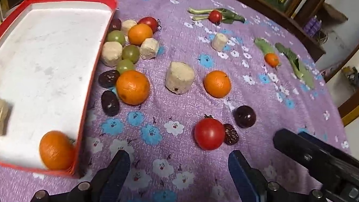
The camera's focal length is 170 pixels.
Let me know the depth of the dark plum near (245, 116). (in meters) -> 0.194 m
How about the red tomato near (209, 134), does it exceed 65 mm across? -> no
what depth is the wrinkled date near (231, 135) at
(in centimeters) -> 17.7 cm
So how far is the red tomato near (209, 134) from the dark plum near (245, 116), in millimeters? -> 65 mm
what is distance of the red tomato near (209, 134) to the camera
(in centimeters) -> 15.8 cm
